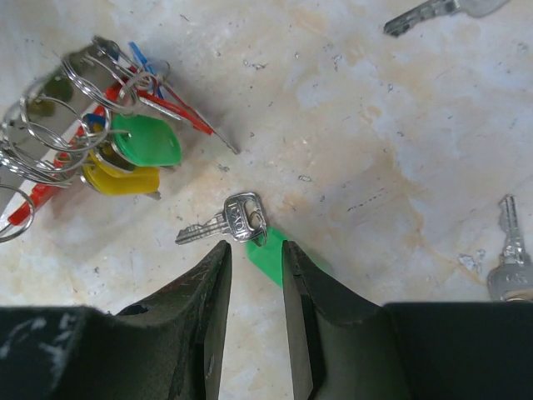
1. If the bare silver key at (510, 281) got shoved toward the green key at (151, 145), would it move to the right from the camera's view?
no
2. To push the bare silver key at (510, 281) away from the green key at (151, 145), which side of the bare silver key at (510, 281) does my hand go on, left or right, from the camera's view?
left
